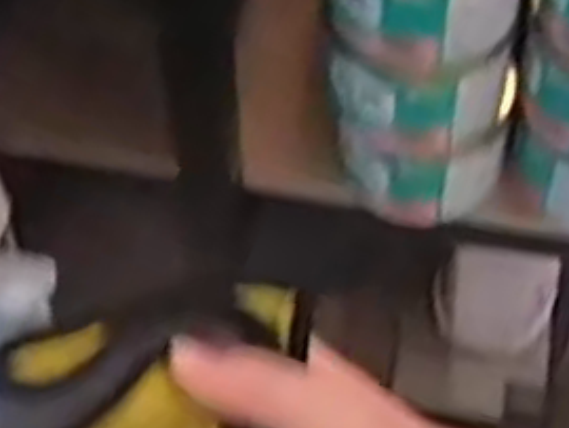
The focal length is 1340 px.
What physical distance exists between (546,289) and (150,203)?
465 millimetres

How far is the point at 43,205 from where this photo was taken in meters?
1.236

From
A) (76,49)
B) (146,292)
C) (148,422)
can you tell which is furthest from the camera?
(146,292)

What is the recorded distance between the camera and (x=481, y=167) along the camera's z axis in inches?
41.05

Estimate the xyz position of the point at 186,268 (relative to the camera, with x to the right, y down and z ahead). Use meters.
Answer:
(-0.095, 0.053, 1.315)

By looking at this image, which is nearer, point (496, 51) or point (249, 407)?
point (249, 407)

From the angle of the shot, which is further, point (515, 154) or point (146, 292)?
point (146, 292)

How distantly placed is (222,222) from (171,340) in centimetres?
91.1

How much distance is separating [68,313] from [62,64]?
0.339 meters

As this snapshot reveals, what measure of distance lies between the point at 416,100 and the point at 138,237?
438 millimetres

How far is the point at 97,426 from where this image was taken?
0.382 meters

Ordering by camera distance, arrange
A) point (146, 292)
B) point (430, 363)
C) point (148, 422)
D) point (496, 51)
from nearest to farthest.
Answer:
point (148, 422) → point (496, 51) → point (146, 292) → point (430, 363)

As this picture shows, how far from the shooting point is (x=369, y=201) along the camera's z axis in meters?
1.089

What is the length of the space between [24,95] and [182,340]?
0.701 metres

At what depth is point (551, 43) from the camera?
927 millimetres

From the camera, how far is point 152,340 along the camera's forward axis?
0.388m

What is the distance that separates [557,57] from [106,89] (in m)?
0.366

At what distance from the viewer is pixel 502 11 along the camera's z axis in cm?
86.4

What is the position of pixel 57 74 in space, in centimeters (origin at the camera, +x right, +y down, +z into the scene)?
(-17.6, -10.8, 104.6)

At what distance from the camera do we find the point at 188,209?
1290 mm

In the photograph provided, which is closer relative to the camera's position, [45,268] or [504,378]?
[45,268]

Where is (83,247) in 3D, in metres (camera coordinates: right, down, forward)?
(-0.189, 0.031, 1.275)

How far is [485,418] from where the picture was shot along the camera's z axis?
1513 millimetres
